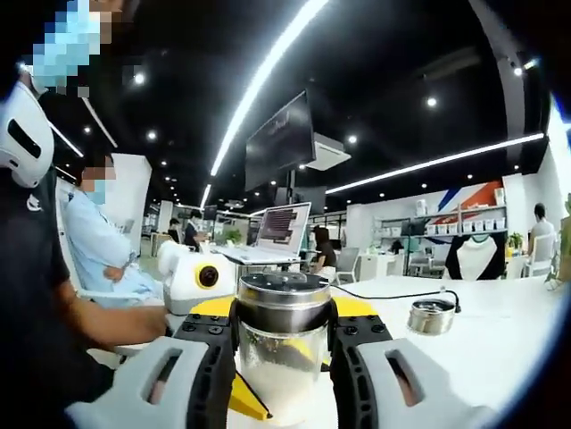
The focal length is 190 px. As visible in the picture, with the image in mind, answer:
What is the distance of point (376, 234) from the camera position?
16.482 feet

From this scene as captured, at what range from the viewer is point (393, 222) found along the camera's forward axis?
15.828 ft

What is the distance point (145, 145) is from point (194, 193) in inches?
122.82

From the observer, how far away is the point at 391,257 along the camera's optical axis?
11.011ft

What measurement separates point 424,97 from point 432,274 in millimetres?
3349

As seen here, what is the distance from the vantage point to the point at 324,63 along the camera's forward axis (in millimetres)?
1799

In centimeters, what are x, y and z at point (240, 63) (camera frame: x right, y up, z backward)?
(-56.0, 197.5, -183.1)

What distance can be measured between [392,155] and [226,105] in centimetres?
355.3

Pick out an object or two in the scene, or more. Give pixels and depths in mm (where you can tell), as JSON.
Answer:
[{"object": "laptop", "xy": [281, 232], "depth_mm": 877}, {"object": "loose steel lid", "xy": [431, 315]}, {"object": "steel cap", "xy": [284, 302], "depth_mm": 82}]

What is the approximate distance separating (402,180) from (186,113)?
5.568 metres

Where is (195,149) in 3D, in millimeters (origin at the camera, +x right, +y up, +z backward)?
(-2135, 1573, -4063)

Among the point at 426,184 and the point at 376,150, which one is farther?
the point at 426,184

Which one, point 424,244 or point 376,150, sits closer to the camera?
point 376,150

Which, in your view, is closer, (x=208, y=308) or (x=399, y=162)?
(x=208, y=308)

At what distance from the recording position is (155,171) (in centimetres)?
508.8

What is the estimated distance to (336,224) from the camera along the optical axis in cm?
577.4

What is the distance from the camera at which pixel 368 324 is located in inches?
2.74

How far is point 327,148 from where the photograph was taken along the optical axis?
3014 millimetres
